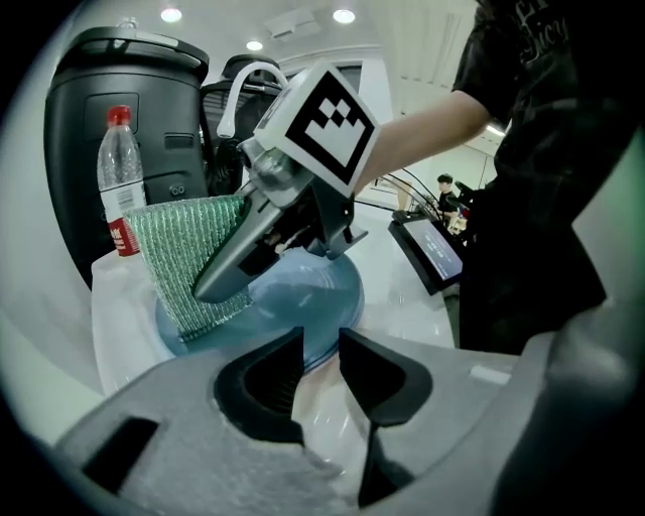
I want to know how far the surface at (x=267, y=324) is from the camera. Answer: about 13.8 cm
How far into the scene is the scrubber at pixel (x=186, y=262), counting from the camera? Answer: about 10.6 cm
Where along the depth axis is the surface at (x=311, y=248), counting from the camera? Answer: about 15.2 cm
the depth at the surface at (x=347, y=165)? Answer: about 10.2 cm
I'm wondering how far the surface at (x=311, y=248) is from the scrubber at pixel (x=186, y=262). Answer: about 11.7 cm
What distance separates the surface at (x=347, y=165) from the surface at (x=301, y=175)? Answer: about 3.4 cm
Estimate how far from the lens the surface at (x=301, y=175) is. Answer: about 9.9 cm
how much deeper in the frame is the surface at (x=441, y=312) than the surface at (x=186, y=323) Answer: about 6.5 cm
